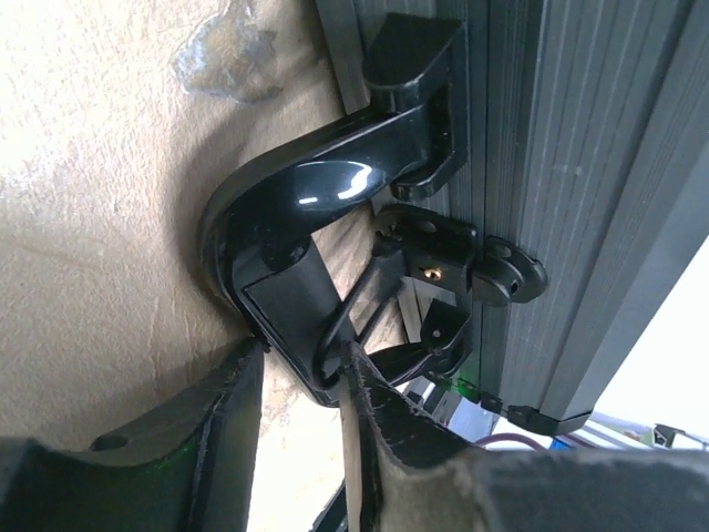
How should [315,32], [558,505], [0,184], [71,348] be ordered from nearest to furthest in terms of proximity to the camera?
[558,505] → [0,184] → [71,348] → [315,32]

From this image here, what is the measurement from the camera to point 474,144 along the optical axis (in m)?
0.12

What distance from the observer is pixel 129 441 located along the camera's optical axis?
6.9 cm

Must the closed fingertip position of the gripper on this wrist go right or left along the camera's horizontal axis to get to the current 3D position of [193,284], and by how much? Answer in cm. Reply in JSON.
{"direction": "left", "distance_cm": 2.4}

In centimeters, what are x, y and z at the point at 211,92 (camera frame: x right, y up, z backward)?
(-3.1, 3.8, -10.2)

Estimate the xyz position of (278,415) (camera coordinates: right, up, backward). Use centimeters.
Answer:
(-3.0, -5.8, -18.2)

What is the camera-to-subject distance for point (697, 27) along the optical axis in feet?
0.24

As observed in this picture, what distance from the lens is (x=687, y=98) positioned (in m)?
0.08

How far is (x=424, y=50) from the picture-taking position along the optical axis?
9.1 centimetres

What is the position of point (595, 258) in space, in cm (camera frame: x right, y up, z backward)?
(6.2, 0.2, -12.6)

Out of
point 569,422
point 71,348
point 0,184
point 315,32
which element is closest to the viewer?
point 0,184

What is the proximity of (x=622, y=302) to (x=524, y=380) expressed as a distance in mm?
92

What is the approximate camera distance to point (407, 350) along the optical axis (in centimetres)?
19.7

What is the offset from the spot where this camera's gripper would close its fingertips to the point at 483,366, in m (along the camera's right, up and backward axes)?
(0.077, -0.022, -0.080)

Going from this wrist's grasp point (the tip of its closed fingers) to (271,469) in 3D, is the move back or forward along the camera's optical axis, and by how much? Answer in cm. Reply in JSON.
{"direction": "forward", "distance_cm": 4.6}

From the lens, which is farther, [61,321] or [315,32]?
[315,32]

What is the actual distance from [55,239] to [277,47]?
68mm

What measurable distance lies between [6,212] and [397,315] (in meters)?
0.18

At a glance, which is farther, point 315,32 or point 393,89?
point 315,32

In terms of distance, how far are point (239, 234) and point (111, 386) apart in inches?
1.85

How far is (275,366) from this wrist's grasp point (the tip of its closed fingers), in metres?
0.02

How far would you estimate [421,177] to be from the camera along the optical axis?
111mm

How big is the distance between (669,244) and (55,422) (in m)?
0.14

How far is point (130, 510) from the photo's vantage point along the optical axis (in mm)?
47

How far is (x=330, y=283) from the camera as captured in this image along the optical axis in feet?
0.43
